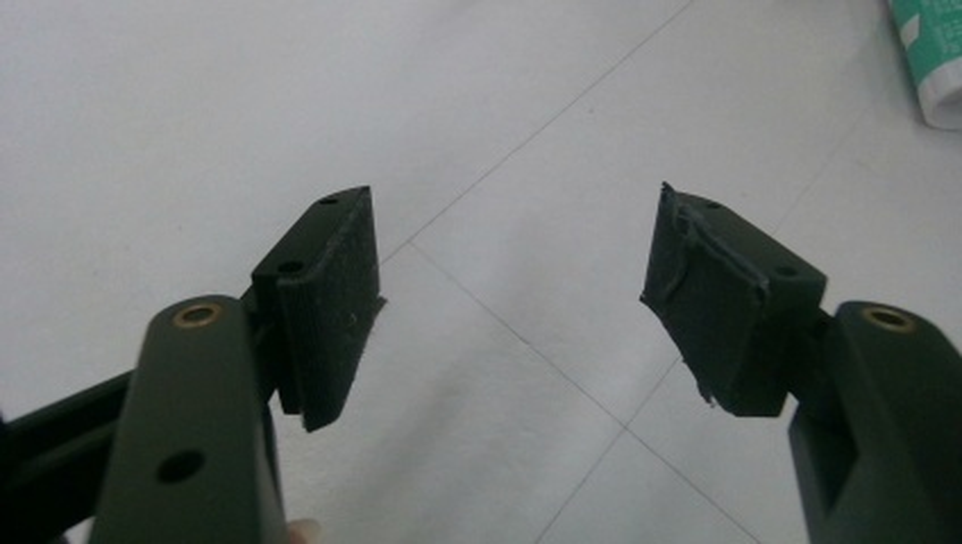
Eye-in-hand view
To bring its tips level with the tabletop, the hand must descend 55 mm.
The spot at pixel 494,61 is 0 mm above the tabletop.
